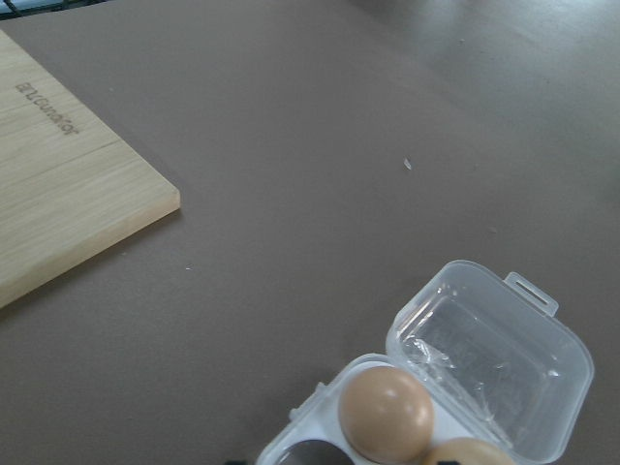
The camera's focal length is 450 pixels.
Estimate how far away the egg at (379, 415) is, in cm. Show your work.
True size ≈ 4.2 cm
Edges: (338, 415), (433, 415)
Size in pixels = 433 − 338 = 95 px
Distance from the camera = focal length × true size ÷ size in pixels = 450 × 4.2 ÷ 95 = 19.9 cm
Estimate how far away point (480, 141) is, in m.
0.443
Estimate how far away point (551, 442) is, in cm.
23.6
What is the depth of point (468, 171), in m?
0.408
